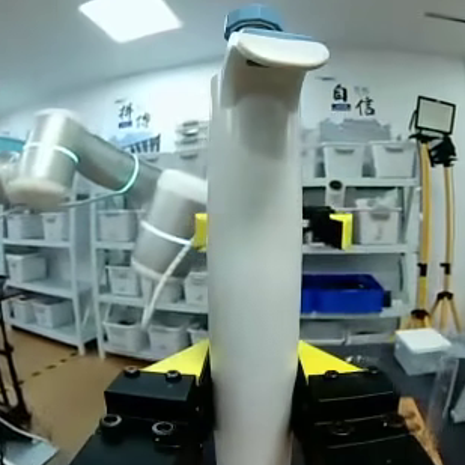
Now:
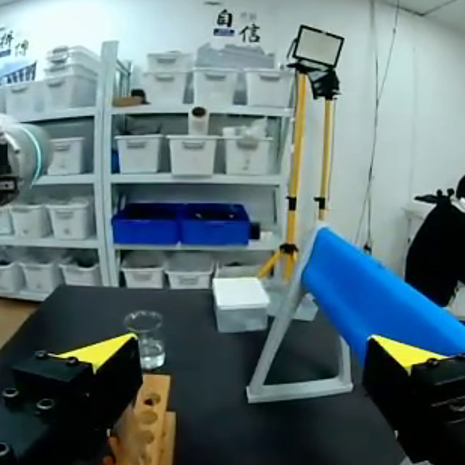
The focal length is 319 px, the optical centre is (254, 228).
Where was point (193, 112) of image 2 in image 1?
[330, 185]
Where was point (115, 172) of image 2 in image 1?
hidden
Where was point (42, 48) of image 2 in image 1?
[167, 122]
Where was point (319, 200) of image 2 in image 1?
[445, 266]
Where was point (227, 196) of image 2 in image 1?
[355, 267]
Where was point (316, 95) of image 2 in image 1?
[434, 163]
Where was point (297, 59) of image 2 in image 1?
[418, 129]
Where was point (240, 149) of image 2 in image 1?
[373, 220]
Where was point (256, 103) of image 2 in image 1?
[384, 174]
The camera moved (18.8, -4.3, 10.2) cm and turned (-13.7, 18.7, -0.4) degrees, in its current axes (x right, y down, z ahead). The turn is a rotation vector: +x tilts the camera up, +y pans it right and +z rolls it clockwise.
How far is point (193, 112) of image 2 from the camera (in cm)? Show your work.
Same point in image 1: (330, 185)
Lens distortion: too large to triangulate
Depth by eye ~ 161.2 cm
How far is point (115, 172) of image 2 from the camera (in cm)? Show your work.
Same point in image 1: hidden, so can't triangulate
Depth by eye ~ 182.3 cm
